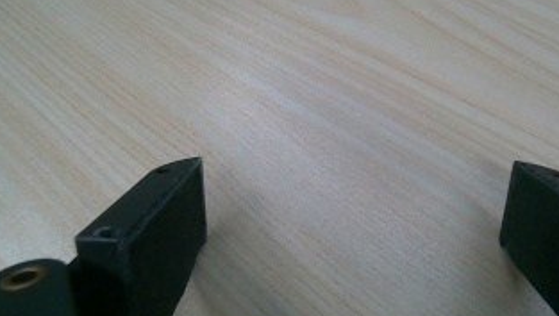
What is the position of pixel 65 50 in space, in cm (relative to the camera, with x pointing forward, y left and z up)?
(14.3, 7.5, 3.8)

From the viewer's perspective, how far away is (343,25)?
0.139 m

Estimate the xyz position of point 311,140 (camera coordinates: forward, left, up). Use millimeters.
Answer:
(117, -10, 5)

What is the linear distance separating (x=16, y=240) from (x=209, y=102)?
0.211 ft

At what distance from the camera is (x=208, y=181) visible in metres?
0.114

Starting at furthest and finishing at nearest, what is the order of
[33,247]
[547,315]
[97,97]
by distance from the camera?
1. [97,97]
2. [33,247]
3. [547,315]

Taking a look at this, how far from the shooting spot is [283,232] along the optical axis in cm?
10.5

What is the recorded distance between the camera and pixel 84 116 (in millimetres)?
128

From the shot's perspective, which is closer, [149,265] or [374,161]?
[149,265]

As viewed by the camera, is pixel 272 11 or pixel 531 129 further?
pixel 272 11

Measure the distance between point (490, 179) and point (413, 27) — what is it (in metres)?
0.062

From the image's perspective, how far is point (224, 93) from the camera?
12.8 centimetres

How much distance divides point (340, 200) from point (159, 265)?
0.054 m

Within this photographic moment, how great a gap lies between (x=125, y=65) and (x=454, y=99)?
0.363ft

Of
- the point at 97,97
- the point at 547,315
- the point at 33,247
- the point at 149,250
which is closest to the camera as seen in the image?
the point at 149,250

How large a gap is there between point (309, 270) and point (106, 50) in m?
0.104

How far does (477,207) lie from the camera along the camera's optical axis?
4.04 inches

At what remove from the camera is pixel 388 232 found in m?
0.102

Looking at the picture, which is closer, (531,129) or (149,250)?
(149,250)

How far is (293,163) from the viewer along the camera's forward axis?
0.375 feet

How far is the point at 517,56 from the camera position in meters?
0.126

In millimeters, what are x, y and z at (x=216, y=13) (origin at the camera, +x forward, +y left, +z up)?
(146, 23, 54)

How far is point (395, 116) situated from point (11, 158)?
0.384ft
